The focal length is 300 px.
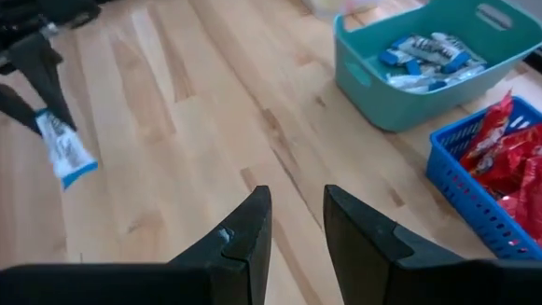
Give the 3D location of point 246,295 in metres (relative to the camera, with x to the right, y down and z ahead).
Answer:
(-0.005, 0.027, 0.058)

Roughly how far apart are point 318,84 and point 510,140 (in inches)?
8.29

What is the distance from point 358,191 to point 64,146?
27.2cm

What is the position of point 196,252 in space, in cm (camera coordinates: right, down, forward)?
(-1.5, 2.0, 6.2)

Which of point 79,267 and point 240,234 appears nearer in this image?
point 79,267

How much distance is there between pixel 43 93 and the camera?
266 millimetres

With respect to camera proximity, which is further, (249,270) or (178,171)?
(178,171)

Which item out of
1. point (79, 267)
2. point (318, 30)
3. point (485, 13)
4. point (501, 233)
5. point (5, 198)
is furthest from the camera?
point (318, 30)

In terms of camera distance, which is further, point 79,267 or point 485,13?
point 485,13

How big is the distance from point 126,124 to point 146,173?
80mm

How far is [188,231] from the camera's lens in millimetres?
289

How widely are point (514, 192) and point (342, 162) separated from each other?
0.490 feet

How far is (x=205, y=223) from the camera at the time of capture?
293 mm

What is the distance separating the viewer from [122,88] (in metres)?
0.400

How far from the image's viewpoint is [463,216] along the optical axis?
0.918 feet

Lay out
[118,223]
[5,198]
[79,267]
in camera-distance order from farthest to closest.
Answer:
[5,198] > [118,223] > [79,267]

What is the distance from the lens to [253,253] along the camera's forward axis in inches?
2.55

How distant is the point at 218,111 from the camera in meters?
0.370

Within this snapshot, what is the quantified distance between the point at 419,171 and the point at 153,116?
309 millimetres

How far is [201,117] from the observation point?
0.366 metres

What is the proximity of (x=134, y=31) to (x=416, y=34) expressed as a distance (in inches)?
16.25

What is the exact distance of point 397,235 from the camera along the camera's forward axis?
0.069 m

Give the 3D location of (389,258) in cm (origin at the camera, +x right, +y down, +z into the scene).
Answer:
(2.3, 2.1, 6.0)
